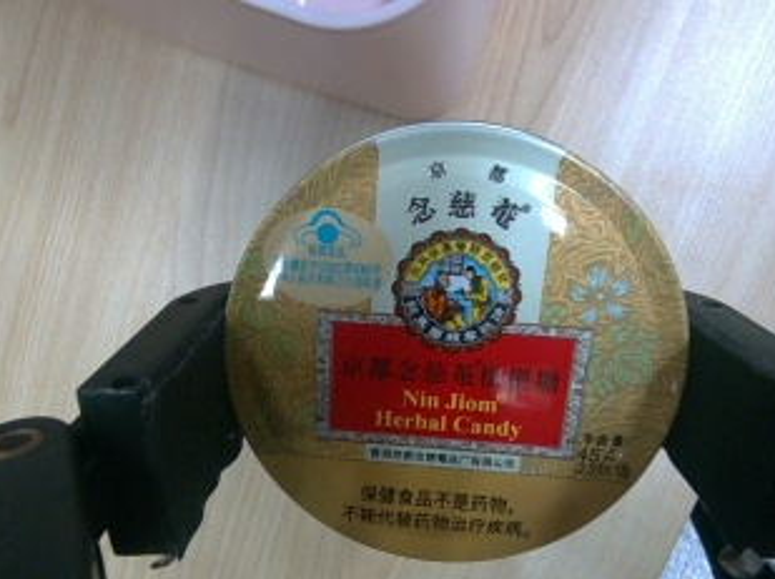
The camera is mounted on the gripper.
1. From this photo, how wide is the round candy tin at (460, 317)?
The true width of the round candy tin at (460, 317) is 6.8 cm.
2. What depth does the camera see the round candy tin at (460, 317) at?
In this image, the depth of the round candy tin at (460, 317) is roughly 7.9 cm.
